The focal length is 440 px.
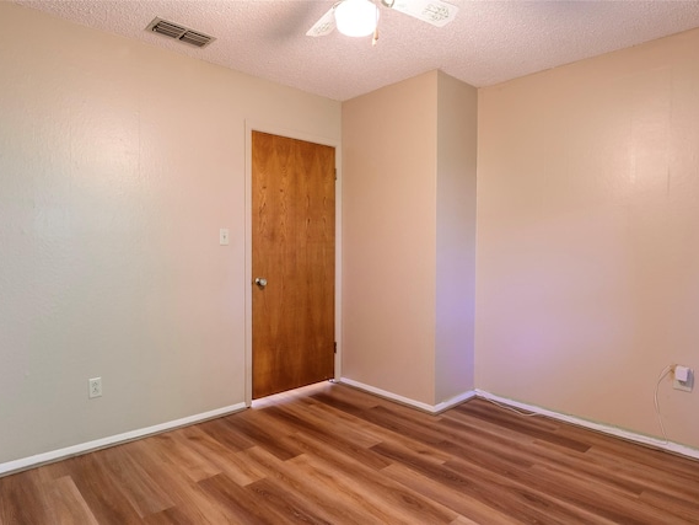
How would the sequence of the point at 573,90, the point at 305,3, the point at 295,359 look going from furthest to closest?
the point at 295,359, the point at 573,90, the point at 305,3

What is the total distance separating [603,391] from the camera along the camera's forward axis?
9.28 feet

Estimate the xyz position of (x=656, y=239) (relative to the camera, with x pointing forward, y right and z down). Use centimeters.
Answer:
(260, 182, -14)

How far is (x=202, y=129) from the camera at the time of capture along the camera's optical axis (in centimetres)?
298

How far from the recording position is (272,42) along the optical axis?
2681 millimetres

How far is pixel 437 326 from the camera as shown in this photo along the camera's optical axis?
125 inches

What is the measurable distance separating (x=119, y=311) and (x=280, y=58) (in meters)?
1.88

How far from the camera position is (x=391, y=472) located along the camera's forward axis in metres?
2.33

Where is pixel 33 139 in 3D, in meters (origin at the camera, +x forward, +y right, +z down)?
(2.37, -1.66, -0.65)

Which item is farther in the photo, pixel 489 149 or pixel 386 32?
pixel 489 149

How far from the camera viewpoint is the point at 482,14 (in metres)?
2.30

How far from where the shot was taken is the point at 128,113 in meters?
2.67

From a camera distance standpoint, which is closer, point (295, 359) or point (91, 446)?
point (91, 446)

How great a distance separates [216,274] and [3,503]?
5.21ft

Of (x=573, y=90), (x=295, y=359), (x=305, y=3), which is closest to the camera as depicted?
(x=305, y=3)

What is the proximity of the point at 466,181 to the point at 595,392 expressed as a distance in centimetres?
170

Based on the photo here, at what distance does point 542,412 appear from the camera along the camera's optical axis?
311 cm

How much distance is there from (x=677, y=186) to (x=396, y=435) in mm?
2219

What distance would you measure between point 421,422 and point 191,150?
2.37 meters

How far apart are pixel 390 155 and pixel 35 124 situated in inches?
87.7

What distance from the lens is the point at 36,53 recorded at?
2366 millimetres

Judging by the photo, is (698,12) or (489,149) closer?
(698,12)

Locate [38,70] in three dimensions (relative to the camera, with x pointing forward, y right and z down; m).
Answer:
(2.38, -1.64, -1.01)
